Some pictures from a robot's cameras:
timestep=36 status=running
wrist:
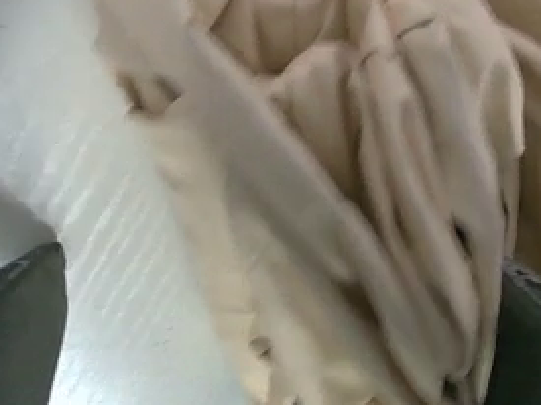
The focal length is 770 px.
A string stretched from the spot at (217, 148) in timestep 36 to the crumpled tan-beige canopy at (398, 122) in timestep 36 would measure 27 millimeters.
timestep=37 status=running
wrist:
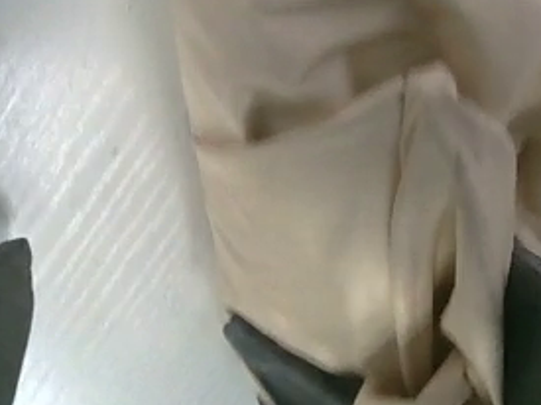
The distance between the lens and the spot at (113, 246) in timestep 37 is 174 millimeters.
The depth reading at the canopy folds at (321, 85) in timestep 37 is 140 millimeters.
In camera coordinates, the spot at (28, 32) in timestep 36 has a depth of 121 millimeters.
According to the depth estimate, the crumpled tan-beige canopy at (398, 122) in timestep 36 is 105 millimeters from the camera.
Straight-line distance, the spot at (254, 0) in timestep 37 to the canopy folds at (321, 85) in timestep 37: 21 millimeters.
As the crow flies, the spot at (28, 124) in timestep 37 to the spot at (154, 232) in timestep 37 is 45 millimeters.
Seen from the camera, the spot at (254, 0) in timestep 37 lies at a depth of 129 millimeters.
